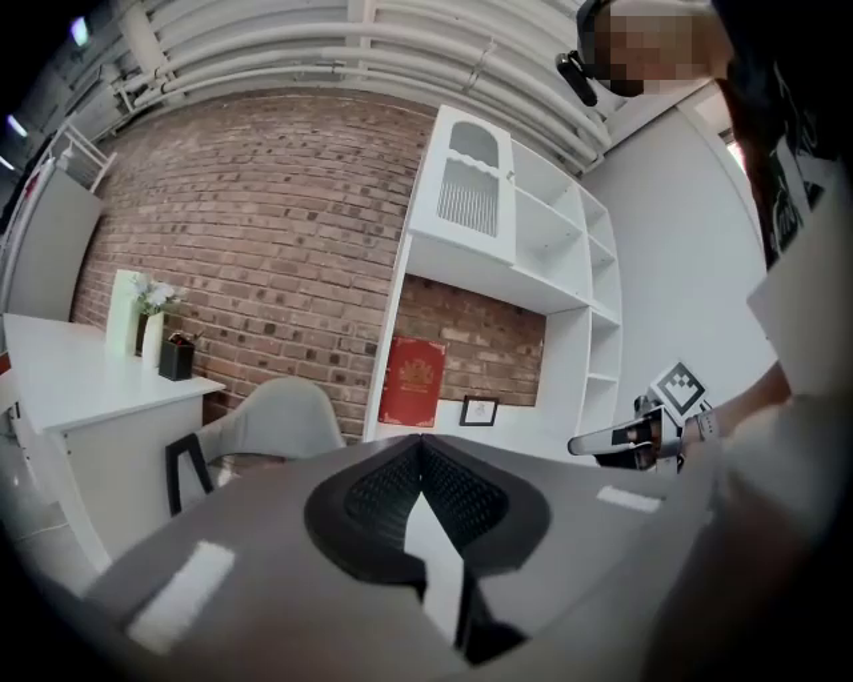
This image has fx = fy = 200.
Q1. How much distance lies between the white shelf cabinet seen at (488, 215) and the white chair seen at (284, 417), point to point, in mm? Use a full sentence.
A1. distance from the white shelf cabinet seen at (488, 215) to the white chair seen at (284, 417) is roughly 901mm

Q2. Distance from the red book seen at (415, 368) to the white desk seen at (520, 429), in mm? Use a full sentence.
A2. Measured point to point, the white desk seen at (520, 429) and the red book seen at (415, 368) are 557mm apart.

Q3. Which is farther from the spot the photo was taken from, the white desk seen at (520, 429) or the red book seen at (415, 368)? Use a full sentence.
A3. Comparing the red book seen at (415, 368) and the white desk seen at (520, 429), the more distant object is the white desk.

